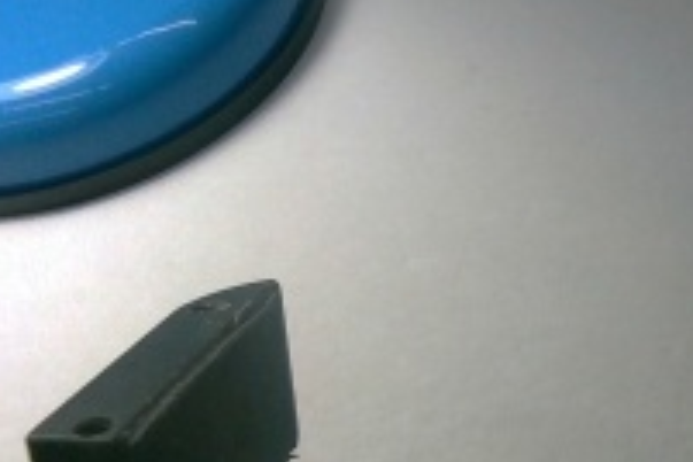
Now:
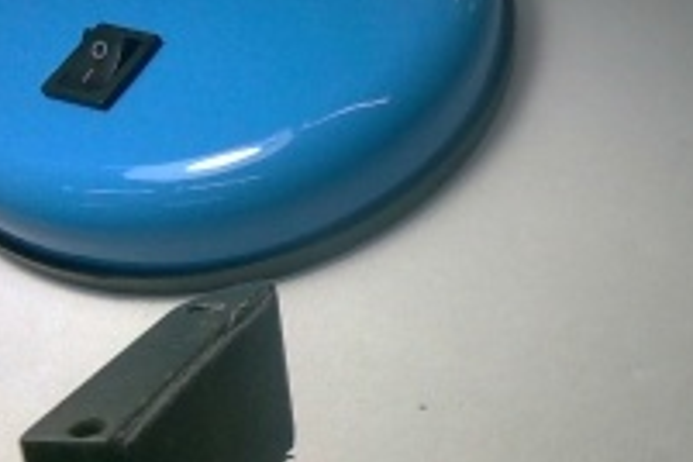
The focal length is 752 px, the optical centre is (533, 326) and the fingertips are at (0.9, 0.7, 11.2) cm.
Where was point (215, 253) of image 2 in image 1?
[42, 172]
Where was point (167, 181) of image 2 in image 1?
out of view
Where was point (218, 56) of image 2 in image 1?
out of view
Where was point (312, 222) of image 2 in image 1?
[136, 136]
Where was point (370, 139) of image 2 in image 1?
[188, 55]
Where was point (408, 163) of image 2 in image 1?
[228, 78]
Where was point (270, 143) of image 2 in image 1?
[91, 60]
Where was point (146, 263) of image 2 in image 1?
out of view
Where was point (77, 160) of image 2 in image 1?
out of view
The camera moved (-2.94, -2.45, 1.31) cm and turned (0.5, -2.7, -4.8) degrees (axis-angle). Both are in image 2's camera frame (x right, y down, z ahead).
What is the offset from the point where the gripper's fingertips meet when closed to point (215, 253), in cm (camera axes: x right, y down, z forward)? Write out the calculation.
Match in image 1: (42, 172)
Lens distortion: small
Without the rotation = (42, 172) rotated by (-0.5, 2.7, 4.8) degrees = (106, 145)
Parallax in x = 106 - 215 = -109 px
Pixels from centre = 106 - 533 = -427 px
Depth = (focal length * move right - pixels from centre * move ahead) / parallax = (752 * (-2.94) - (-427) * 1.31) / (-109) = (-2210.88 - (-559.37)) / (-109) = -1651.51 / (-109) = 15.2 cm
Right of the camera = (x - centre x) * depth / focal length = (215 - 533) * 15.2 / 752 = -6.4 cm
Down from the camera = (y - centre y) * depth / focal length = (253 - 326) * 15.2 / 752 = -1.5 cm
From the fingertips = (right, down, depth) - fingertips = (-6.4, -1.5, 15.2) - (0.9, 0.7, 11.2) = (-7.3, -2.2, 4.0) cm
Would closing now pinch that exact spot? no
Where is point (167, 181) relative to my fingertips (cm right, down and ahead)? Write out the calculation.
Match in image 1: out of view, so can't triangulate
Depth by eye ~ 14.0 cm
Right of the camera = (x - centre x) * depth / focal length = (167 - 533) * 14.0 / 752 = -6.8 cm
Down from the camera = (y - centre y) * depth / focal length = (181 - 326) * 14.0 / 752 = -2.7 cm
From the fingertips = (right, down, depth) - fingertips = (-6.8, -2.7, 14.0) - (0.9, 0.7, 11.2) = (-7.7, -3.4, 2.8) cm
Would closing now pinch that exact spot? no
